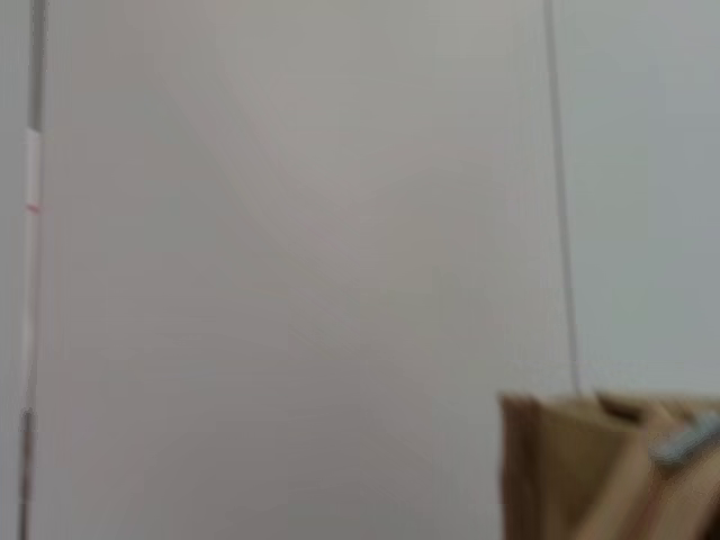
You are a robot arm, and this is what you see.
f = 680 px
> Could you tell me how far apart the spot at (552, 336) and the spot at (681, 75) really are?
I get 31.2 centimetres.
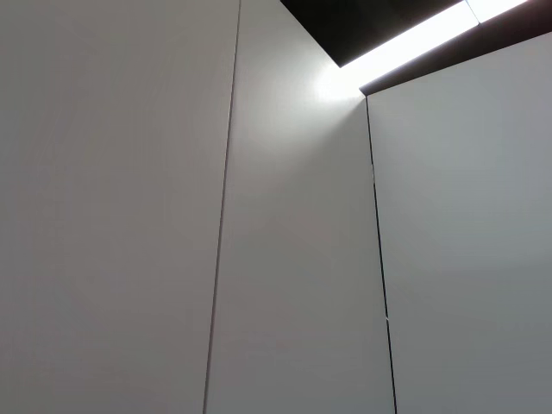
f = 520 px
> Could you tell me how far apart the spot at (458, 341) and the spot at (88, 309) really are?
I get 63.1 centimetres.
